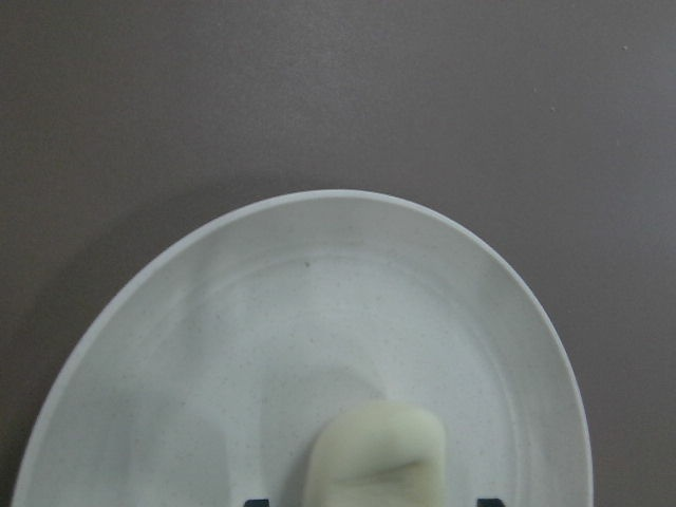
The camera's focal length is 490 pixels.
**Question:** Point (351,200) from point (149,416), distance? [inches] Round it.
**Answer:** Roughly 4 in.

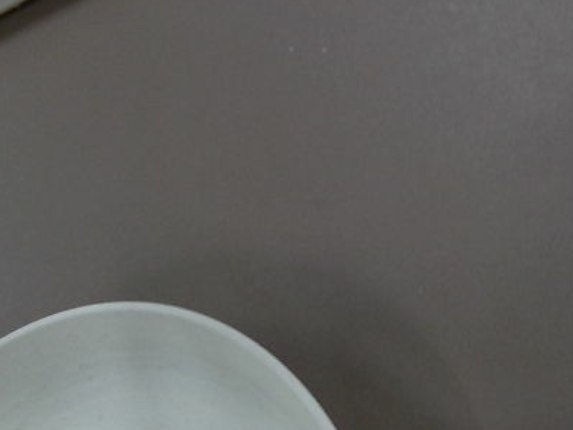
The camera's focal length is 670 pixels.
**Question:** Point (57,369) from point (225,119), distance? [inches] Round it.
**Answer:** Roughly 5 in.

